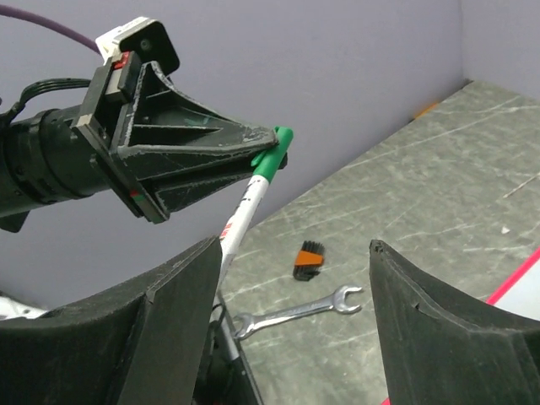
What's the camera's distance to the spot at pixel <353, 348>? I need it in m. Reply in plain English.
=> In camera coordinates, the spot at pixel <353, 348> has a depth of 0.502 m.
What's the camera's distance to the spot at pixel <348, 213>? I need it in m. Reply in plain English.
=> In camera coordinates, the spot at pixel <348, 213> has a depth of 0.672 m.
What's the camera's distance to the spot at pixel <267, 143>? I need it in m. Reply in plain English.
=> In camera coordinates, the spot at pixel <267, 143> has a depth of 0.204 m.
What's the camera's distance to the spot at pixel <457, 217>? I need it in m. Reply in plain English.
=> In camera coordinates, the spot at pixel <457, 217> has a depth of 0.564 m.
